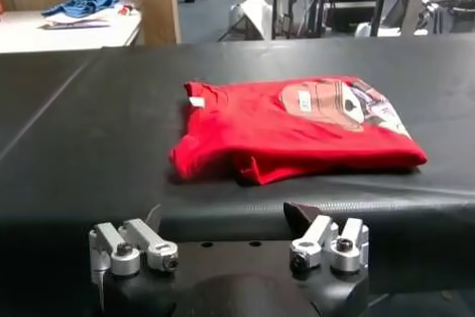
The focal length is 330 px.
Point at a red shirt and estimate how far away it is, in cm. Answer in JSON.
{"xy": [292, 127], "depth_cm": 37.8}
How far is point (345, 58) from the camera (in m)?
0.67
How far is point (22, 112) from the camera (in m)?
0.51
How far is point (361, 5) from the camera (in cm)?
376.8
